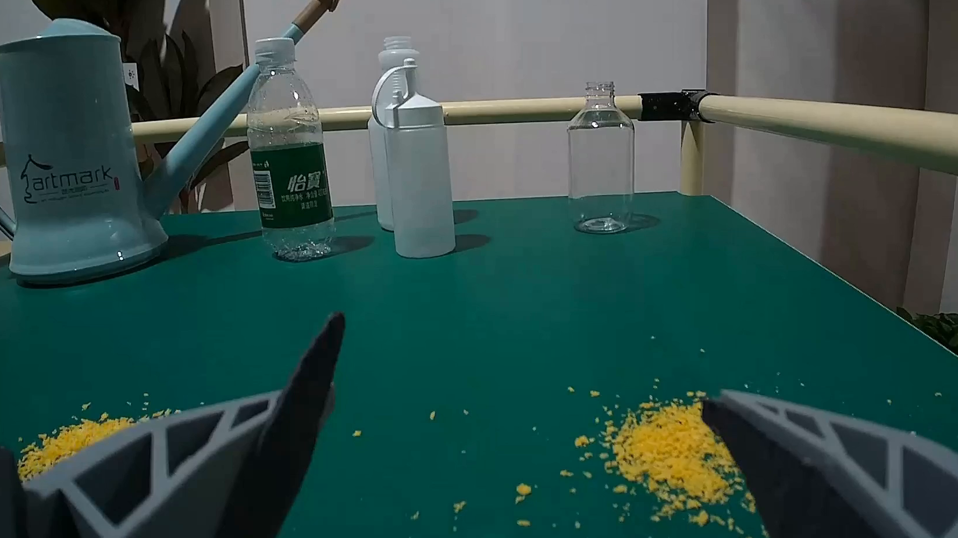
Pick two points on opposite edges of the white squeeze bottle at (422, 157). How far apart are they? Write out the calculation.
Physical size ≈ 5.0 cm
Edges: (386, 163), (447, 153)
Size in the image = sqrt((447 - 386)^2 + (163 - 153)^2) = 62 px
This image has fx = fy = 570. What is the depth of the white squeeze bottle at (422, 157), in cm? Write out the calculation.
Depth = focal length * physical size / size in the image = 570 * 5.0 / 62 = 46.0 cm
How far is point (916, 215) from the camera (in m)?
1.742
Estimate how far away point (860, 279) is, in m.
1.820
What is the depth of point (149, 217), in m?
0.504
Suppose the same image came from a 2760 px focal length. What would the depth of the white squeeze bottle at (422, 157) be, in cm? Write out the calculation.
Depth = focal length * physical size / size in the image = 2760 * 5.0 / 62 = 222.6 cm
